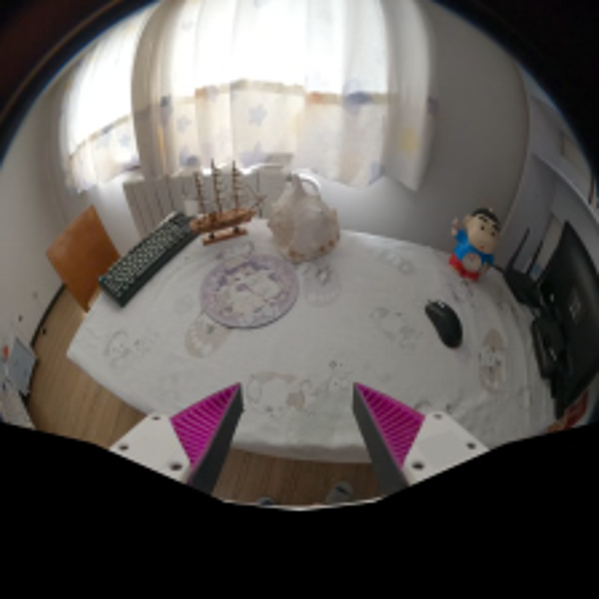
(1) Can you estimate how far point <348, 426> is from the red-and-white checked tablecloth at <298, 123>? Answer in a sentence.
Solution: I can't spot any red-and-white checked tablecloth.
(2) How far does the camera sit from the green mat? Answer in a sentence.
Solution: I can't tell, because I don't see any green mat.
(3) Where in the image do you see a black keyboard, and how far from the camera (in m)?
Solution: <148, 258>, 0.513 m
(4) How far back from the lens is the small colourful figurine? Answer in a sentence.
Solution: It's 0.498 m away.
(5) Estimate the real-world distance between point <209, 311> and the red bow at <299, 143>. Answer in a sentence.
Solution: No red bow in view, so I can't say.
